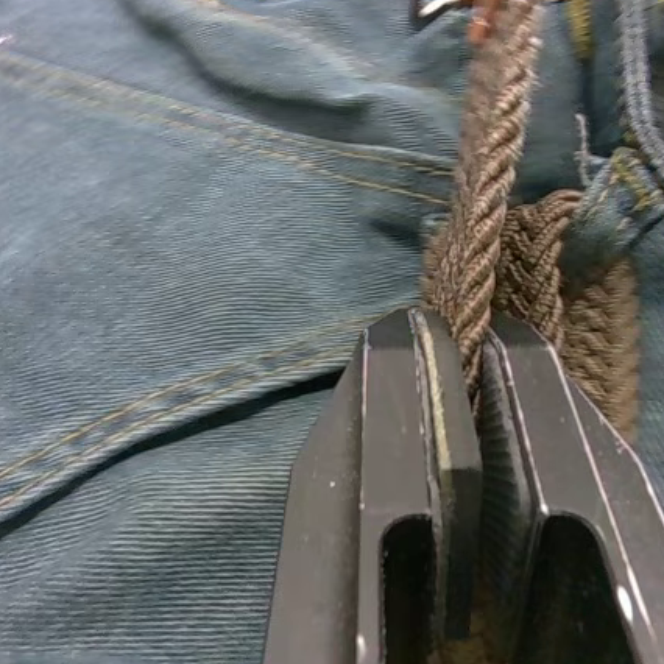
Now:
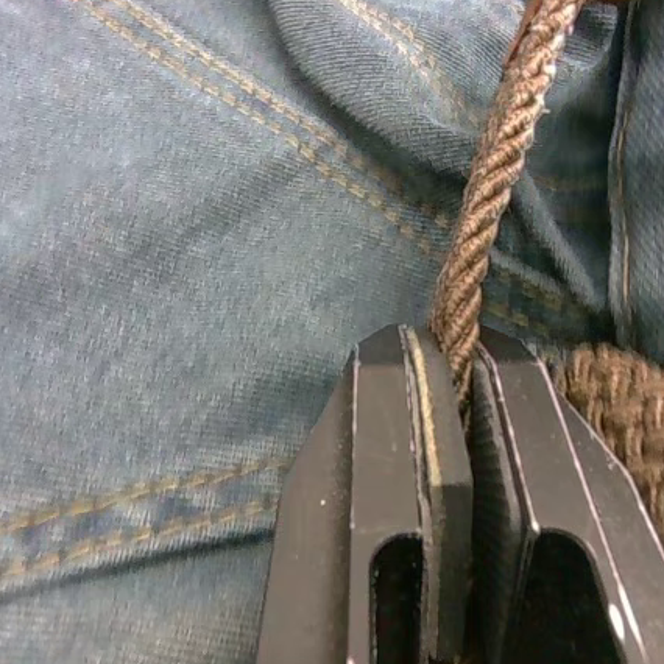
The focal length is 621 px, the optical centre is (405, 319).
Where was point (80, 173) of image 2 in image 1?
[60, 200]
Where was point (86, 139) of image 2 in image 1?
[59, 176]
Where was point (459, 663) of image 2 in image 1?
on the gripper
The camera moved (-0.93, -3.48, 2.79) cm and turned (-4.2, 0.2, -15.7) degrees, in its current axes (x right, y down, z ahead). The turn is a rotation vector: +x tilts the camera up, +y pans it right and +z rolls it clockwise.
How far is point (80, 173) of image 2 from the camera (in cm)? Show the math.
In image 1: (60, 200)
Lens distortion: small
Corrected for the turn = (60, 200) rotated by (4.2, -0.2, 15.7) degrees = (102, 60)
Parallax in y = 60 − 173 = -113 px
Pixels from centre = 60 − 319 = -259 px
Depth = (focal length × move down − pixels from centre × move ahead) / parallax = (621 × (-3.48) − (-259) × 2.79) / (-113) = (-2161.08 − (-722.61)) / (-113) = -1438.47 / (-113) = 12.7 cm
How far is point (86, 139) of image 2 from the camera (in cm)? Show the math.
In image 1: (59, 176)
Lens distortion: small
Corrected for the turn = (59, 176) rotated by (4.2, -0.2, 15.7) degrees = (107, 35)
Parallax in y = 35 − 139 = -104 px
Pixels from centre = 35 − 319 = -284 px
Depth = (focal length × move down − pixels from centre × move ahead) / parallax = (621 × (-3.48) − (-284) × 2.79) / (-104) = (-2161.08 − (-792.36)) / (-104) = -1368.72 / (-104) = 13.2 cm
